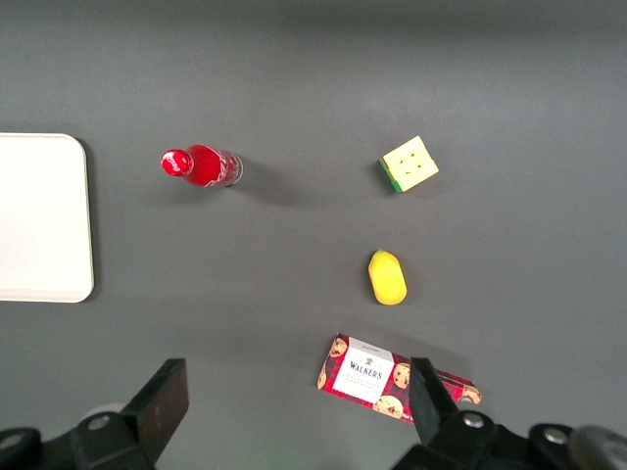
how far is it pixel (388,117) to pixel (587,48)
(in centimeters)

My estimate is 29.9 cm.

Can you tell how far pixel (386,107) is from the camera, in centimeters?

About 55.7 cm.

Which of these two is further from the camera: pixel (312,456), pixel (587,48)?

Pixel (312,456) lies farther out.

